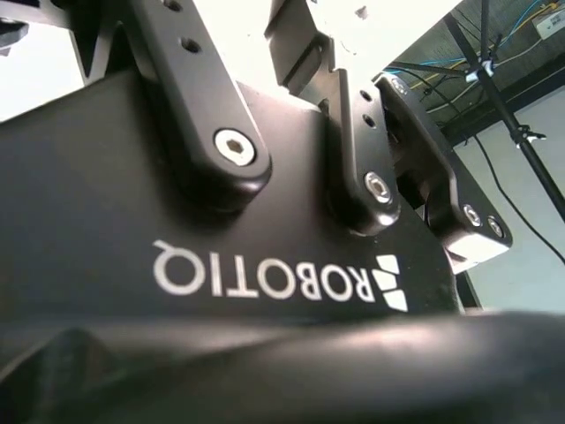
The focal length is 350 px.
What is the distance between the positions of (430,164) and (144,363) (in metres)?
0.112

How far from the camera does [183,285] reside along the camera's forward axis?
0.061 metres

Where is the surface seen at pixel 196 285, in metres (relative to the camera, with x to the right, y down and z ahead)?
(-0.015, 0.013, 0.063)

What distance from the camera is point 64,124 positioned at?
0.066 metres

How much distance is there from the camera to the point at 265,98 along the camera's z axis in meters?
0.099

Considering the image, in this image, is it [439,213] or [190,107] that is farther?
[439,213]

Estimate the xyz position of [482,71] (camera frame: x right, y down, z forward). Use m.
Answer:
(0.447, -0.309, 0.765)

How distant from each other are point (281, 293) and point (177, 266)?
0.021 meters

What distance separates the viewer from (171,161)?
0.072 metres

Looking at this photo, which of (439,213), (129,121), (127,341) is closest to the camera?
(127,341)

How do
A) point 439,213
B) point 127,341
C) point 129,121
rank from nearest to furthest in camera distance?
point 127,341 < point 129,121 < point 439,213

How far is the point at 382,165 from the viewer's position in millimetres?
97

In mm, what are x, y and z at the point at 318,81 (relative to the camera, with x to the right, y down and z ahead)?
(14, -47, 127)

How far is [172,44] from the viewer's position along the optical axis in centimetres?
7.9

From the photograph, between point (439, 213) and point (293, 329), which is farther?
point (439, 213)

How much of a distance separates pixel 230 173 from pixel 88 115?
0.031 m

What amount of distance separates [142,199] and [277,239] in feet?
0.094

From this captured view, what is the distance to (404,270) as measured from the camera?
0.092m

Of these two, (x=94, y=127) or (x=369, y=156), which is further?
(x=369, y=156)

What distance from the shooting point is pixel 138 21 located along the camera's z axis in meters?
0.080

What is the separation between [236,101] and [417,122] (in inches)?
3.20

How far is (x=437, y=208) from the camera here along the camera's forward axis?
4.59 inches
